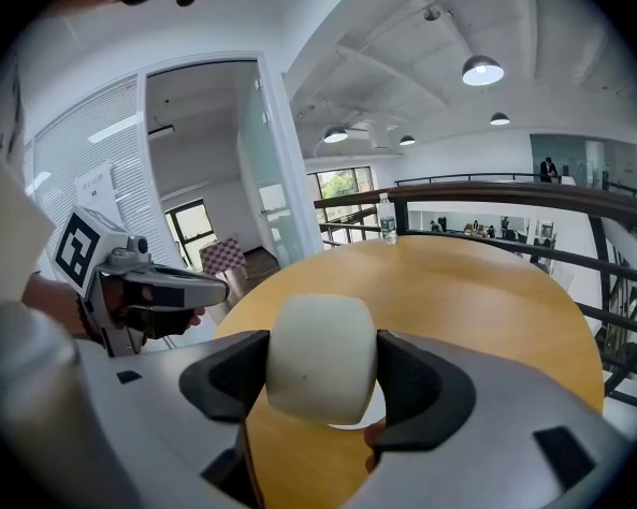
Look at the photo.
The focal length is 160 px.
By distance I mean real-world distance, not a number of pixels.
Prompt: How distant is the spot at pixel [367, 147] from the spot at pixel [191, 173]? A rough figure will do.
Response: Approx. 538 centimeters.

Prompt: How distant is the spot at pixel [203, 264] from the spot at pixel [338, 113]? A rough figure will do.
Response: Approx. 494 centimeters.

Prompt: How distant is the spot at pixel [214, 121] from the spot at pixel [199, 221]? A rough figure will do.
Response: Approx. 238 centimeters.

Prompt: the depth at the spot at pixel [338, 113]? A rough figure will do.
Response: Approx. 364 centimeters.

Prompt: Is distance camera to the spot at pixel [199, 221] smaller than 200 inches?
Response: Yes.

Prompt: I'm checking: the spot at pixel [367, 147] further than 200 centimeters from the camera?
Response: Yes.

